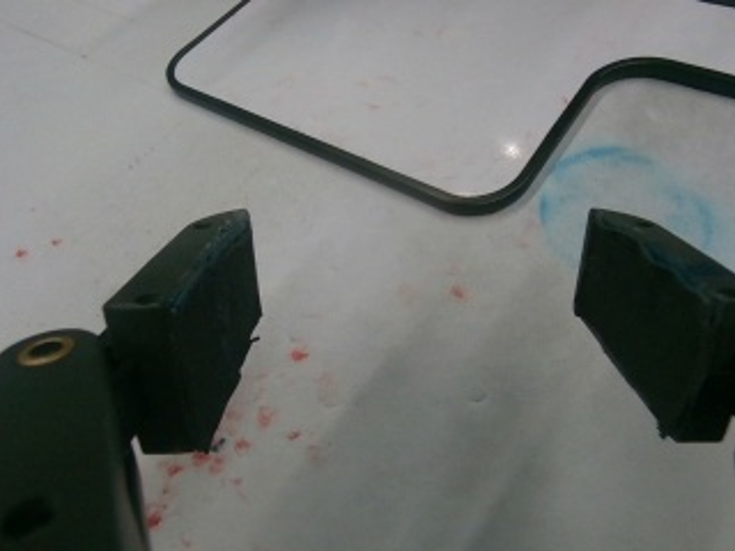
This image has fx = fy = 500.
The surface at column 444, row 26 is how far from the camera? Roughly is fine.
approximately 19 cm
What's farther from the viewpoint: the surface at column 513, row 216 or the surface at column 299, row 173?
the surface at column 299, row 173
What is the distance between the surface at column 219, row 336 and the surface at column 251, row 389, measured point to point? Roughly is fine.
approximately 5 cm
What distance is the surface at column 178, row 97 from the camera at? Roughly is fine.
approximately 20 cm
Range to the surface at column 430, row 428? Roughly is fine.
approximately 12 cm
